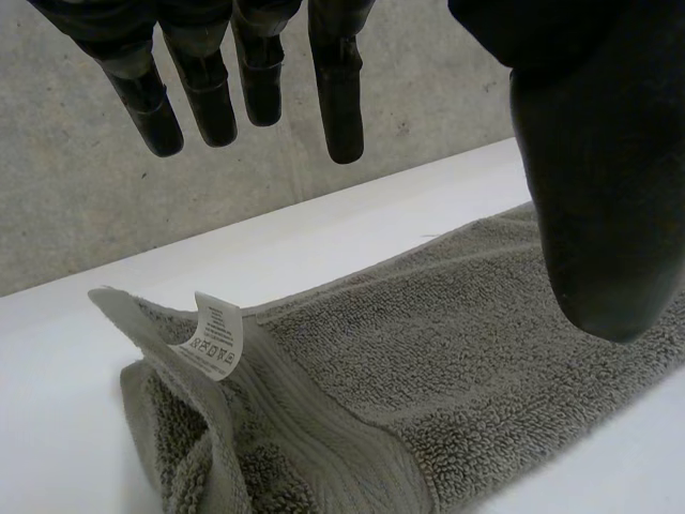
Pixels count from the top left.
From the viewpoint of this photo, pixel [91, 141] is 0.524 m away.
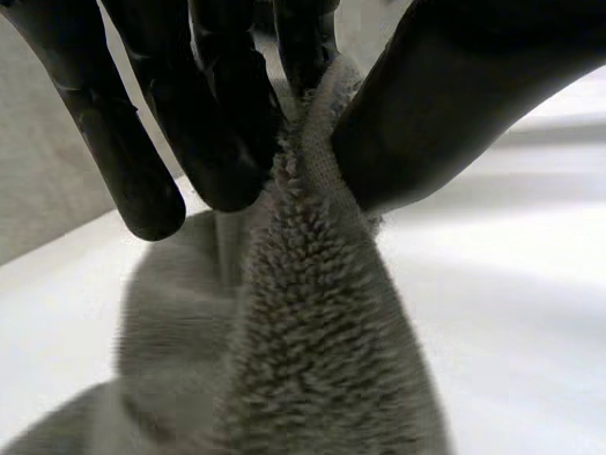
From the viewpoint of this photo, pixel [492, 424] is 0.233 m away.
